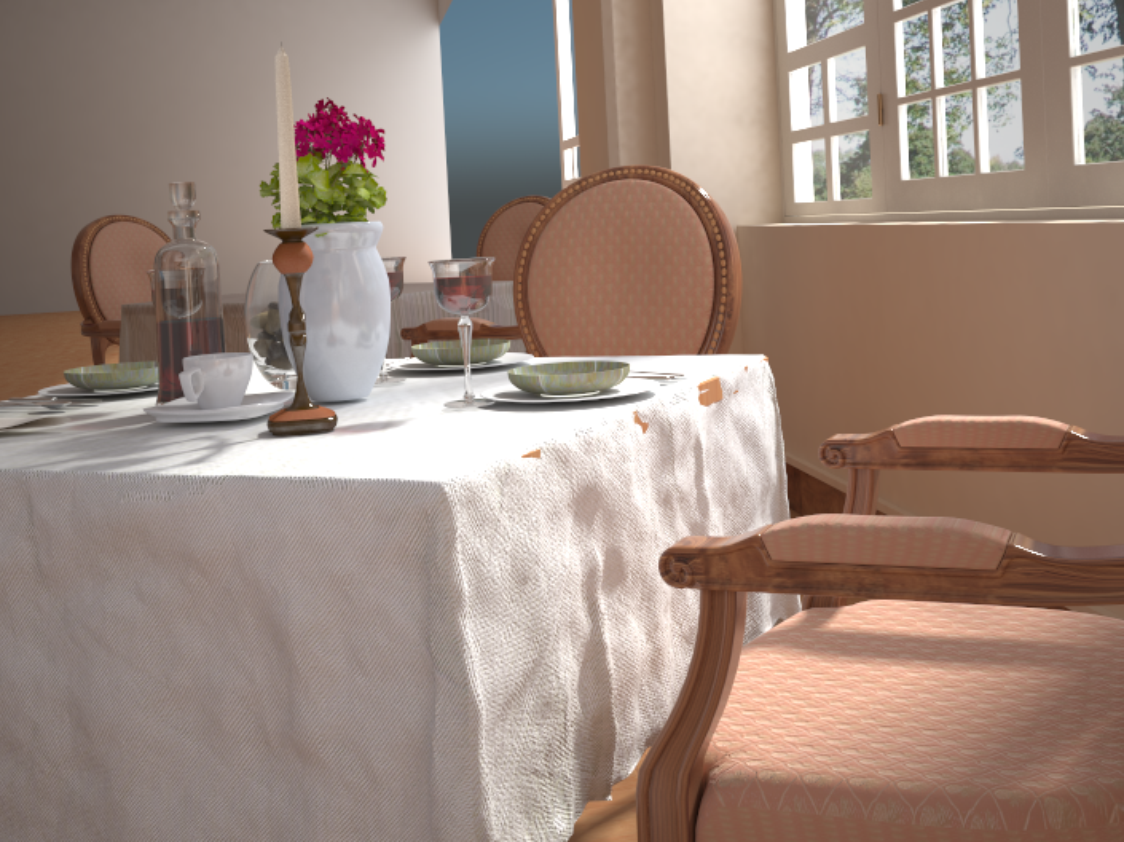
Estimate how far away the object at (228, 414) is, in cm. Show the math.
Endpoints: (146, 413), (290, 402)
Physical size ≈ 13.5 cm
Apparent size = √((290 − 146)² + (413 − 402)²) = 144 px
Focal length ≈ 1410 px
Depth = focal length × physical size ÷ apparent size = 1410 × 13.5 ÷ 144 = 132.2 cm
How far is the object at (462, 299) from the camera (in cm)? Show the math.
Endpoints: (461, 259), (473, 406)
Physical size ≈ 13.7 cm
Apparent size = √((473 − 461)² + (406 − 259)²) = 147 px
Depth = focal length × physical size ÷ apparent size = 1410 × 13.7 ÷ 147 = 131.4 cm
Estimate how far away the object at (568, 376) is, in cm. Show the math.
Endpoints: (509, 380), (629, 372)
Physical size ≈ 11.5 cm
Apparent size = √((629 − 509)² + (380 − 372)²) = 120 px
Depth = focal length × physical size ÷ apparent size = 1410 × 11.5 ÷ 120 = 135.1 cm
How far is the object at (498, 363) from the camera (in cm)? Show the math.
Endpoints: (388, 367), (534, 358)
Physical size ≈ 17.4 cm
Apparent size = √((534 − 388)² + (367 − 358)²) = 146 px
Depth = focal length × physical size ÷ apparent size = 1410 × 17.4 ÷ 146 = 168.0 cm
